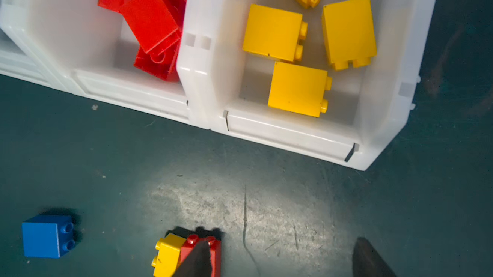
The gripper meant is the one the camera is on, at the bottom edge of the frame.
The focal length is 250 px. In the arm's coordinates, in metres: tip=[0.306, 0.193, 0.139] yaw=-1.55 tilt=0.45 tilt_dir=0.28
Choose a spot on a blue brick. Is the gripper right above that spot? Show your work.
Blue brick: pixel (47, 231)
Going straight down, the gripper lands at: (290, 168)
Offset right in the picture ≈ -0.226 m
Offset up in the picture ≈ -0.056 m
Picture right, in the arm's axes = (cos(yaw), sin(yaw)) = (cos(-1.55), sin(-1.55)) = (0.021, -1.000)
Picture up, in the arm's axes = (-sin(yaw), cos(yaw)) = (1.000, 0.021)
Move = offset right × picture right + offset up × picture up = -0.226 × (0.021, -1.000) + (-0.056) × (1.000, 0.021) = (-0.061, 0.225) m
Target = tip + move = (0.306, 0.193) + (-0.061, 0.225) = (0.245, 0.418) m
Length of the move = √((-0.061)² + 0.225²) = 0.233 m
Lined up (within 0.02 m)? 0.233 ≥ 0.02, so no
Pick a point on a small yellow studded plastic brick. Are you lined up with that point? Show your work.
Small yellow studded plastic brick: pixel (300, 84)
Going straight down, the gripper lands at: (290, 168)
Offset right in the picture ≈ 0.009 m
Offset up in the picture ≈ 0.067 m
Picture right, in the arm's axes = (cos(yaw), sin(yaw)) = (cos(-1.55), sin(-1.55)) = (0.021, -1.000)
Picture up, in the arm's axes = (-sin(yaw), cos(yaw)) = (1.000, 0.021)
Move = offset right × picture right + offset up × picture up = 0.009 × (0.021, -1.000) + 0.067 × (1.000, 0.021) = (0.067, -0.008) m
Target = tip + move = (0.306, 0.193) + (0.067, -0.008) = (0.373, 0.185) m
Length of the move = √(0.067² + (-0.008)²) = 0.067 m
Lined up (within 0.02 m)? 0.067 ≥ 0.02, so no
